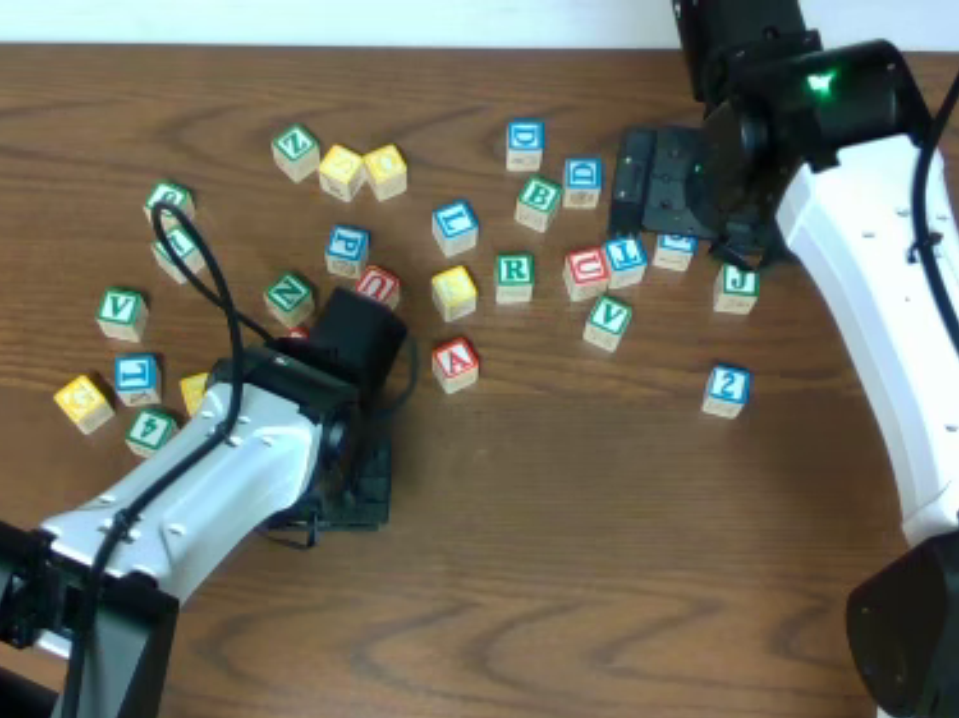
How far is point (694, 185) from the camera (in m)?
0.689
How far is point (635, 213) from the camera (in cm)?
74.4
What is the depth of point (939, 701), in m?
0.515
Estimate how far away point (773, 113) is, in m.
0.532
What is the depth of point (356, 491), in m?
0.811
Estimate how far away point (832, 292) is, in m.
0.542
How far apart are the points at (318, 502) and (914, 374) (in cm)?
39.4
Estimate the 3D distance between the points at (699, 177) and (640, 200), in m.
0.067
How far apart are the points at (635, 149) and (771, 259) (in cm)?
10.9
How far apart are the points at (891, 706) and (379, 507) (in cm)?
37.6
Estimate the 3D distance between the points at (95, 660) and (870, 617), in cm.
34.1
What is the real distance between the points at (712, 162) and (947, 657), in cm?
29.5
